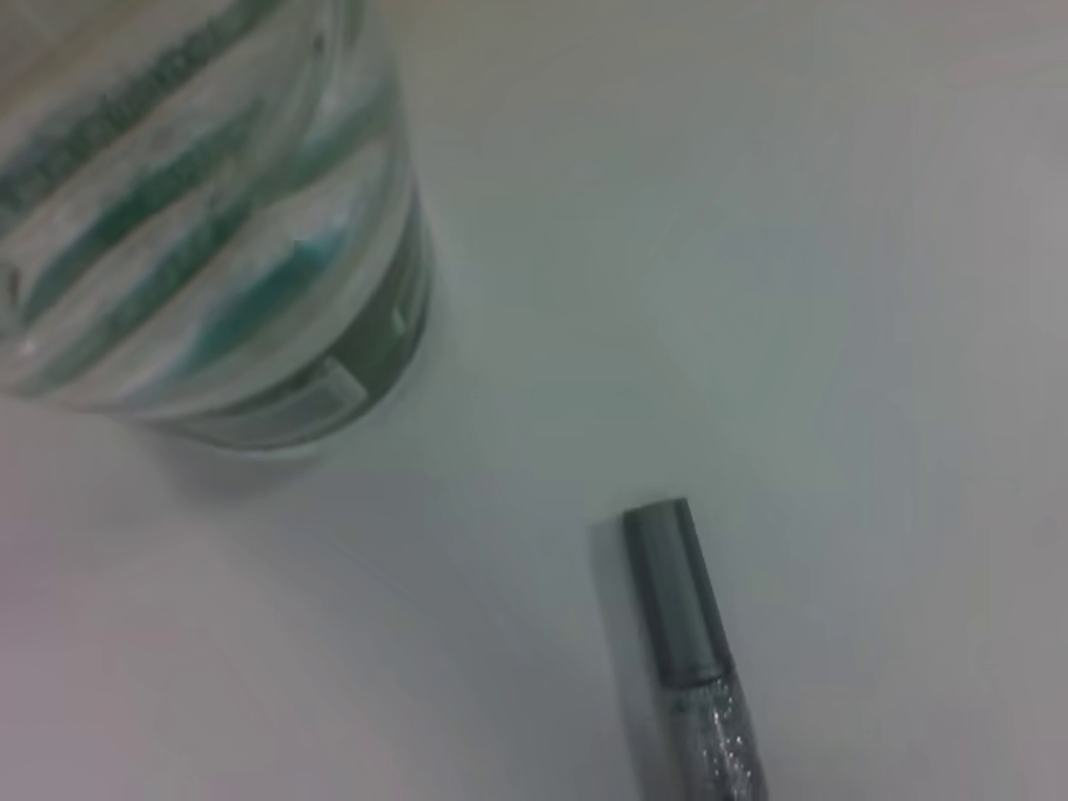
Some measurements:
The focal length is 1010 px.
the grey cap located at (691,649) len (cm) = 3.4
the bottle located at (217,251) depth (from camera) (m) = 0.092
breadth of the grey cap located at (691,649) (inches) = 0.5
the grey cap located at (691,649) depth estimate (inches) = 7.4
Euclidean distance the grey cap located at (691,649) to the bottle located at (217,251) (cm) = 12.6
